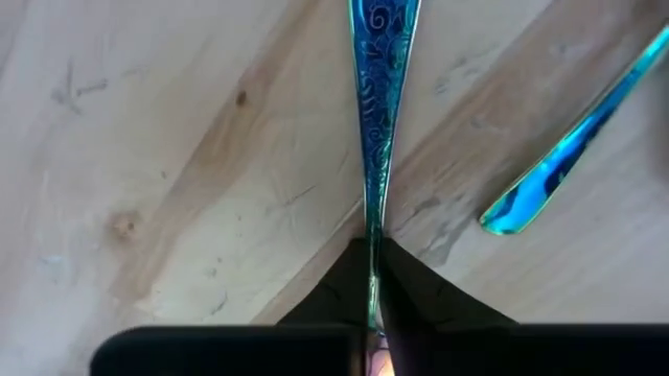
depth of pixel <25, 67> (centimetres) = 7
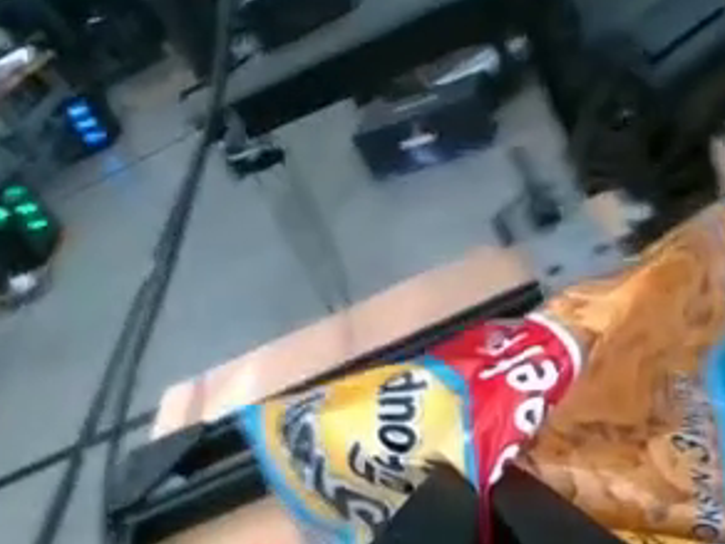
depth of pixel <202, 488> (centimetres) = 47
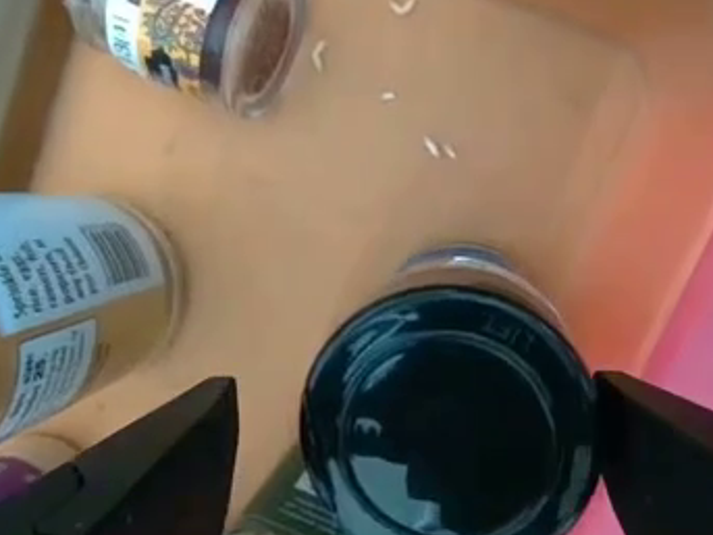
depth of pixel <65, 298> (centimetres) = 15
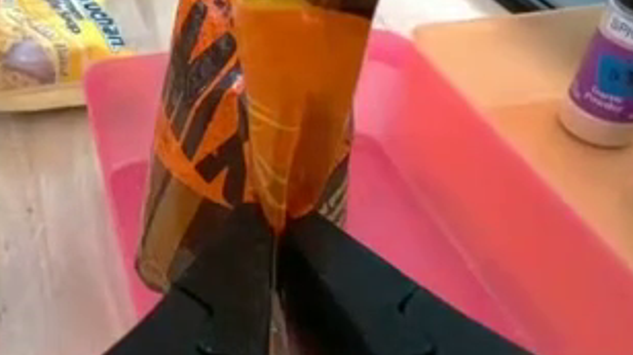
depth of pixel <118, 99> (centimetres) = 34
